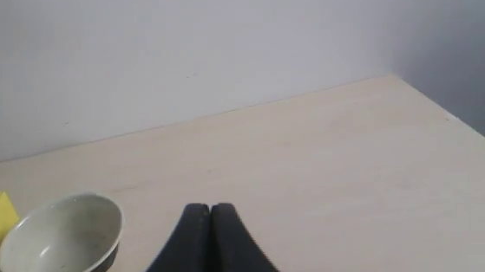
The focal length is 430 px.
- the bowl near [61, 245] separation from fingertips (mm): 413
